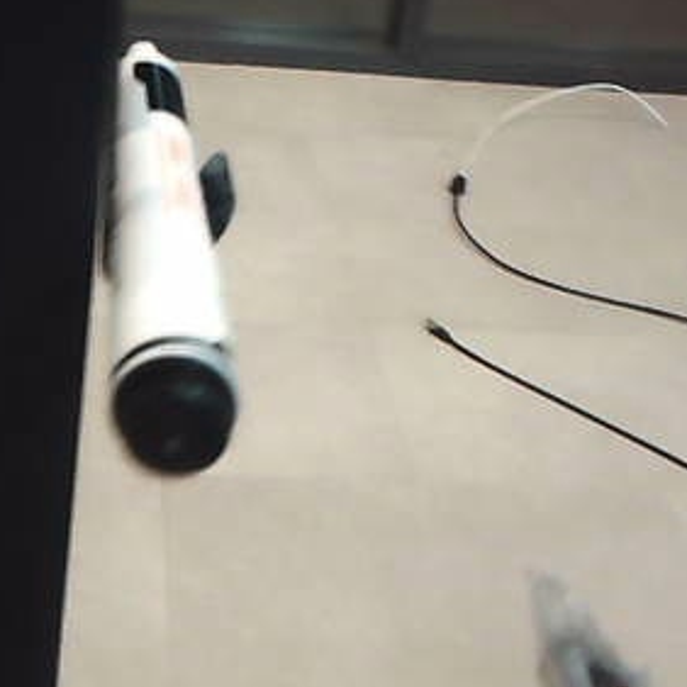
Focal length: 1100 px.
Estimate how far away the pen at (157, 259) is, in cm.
15.7
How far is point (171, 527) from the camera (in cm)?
123.3
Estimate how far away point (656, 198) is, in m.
2.066
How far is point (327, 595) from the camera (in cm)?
117.3
